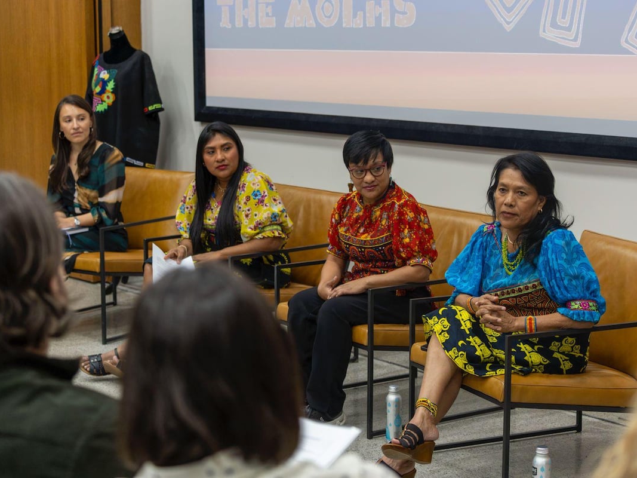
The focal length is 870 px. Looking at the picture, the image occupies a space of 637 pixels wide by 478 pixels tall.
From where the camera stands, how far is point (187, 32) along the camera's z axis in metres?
6.07

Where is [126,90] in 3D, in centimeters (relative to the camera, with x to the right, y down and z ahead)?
(-130, -100, 588)

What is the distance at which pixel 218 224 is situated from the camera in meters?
4.42

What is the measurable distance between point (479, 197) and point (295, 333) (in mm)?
1230

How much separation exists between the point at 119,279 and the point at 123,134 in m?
1.01

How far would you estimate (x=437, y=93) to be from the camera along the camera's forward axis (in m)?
4.52

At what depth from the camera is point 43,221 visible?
1.27 m

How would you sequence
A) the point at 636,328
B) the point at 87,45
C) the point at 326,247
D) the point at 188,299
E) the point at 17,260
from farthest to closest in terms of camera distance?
the point at 87,45, the point at 326,247, the point at 636,328, the point at 17,260, the point at 188,299

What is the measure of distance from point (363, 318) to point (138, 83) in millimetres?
2996

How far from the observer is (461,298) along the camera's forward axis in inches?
134

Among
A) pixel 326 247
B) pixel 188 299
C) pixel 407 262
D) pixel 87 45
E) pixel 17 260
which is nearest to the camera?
pixel 188 299

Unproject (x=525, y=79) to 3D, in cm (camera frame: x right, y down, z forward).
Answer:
(98, -75, 413)

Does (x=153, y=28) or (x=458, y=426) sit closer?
(x=458, y=426)

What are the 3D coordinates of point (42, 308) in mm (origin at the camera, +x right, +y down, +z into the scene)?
(-410, 103, 1296)

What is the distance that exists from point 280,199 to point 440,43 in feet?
3.76

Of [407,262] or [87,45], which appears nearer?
[407,262]

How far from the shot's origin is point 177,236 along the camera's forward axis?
4.80 meters

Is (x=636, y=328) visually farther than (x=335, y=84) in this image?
No

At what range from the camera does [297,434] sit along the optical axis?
43.4 inches

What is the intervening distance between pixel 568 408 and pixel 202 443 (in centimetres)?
223

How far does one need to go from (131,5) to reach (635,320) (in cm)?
449

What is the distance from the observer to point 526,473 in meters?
3.37

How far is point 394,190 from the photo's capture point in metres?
3.83
